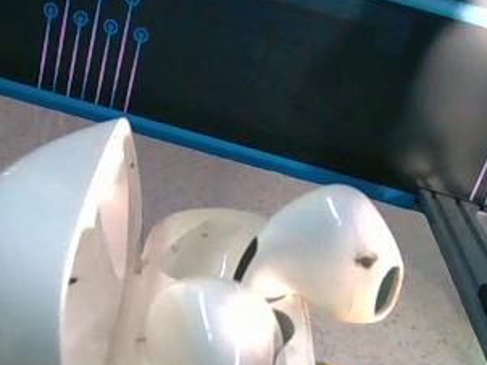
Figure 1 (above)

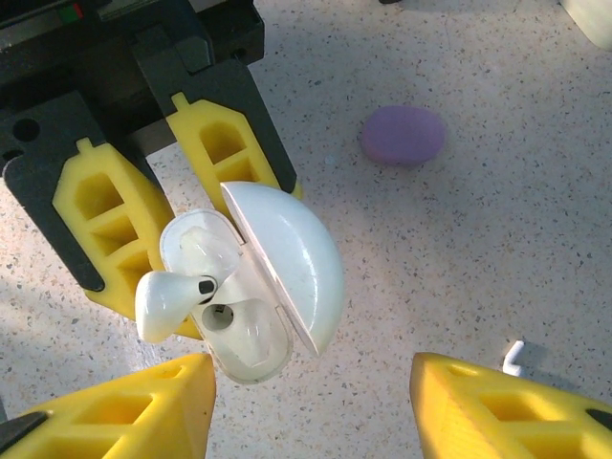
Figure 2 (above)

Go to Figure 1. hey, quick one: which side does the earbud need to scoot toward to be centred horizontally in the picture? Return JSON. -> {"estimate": "left"}
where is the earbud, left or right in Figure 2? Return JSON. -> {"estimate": "left"}
